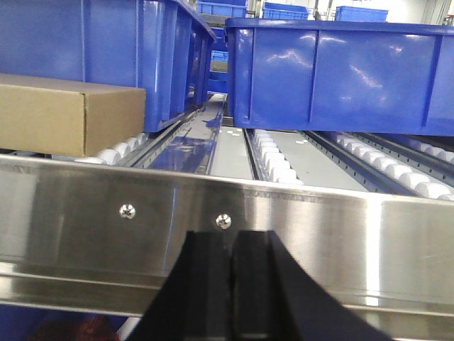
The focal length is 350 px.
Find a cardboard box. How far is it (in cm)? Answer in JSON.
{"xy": [50, 116], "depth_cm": 29.6}
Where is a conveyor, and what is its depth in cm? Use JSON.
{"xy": [377, 249], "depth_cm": 21.3}
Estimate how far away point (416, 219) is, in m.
0.207
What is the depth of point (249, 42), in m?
0.564
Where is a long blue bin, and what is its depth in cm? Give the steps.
Pixel: (379, 77)
Edge pixels: (338, 129), (342, 21)
Apparent span = sqrt((342 - 338)^2 + (129 - 21)^2) = 108 px
True span ≈ 16.9 cm
Distance = focal length * true span / apparent span = 350 * 16.9 / 108 = 54.8 cm
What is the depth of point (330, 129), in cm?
59.5
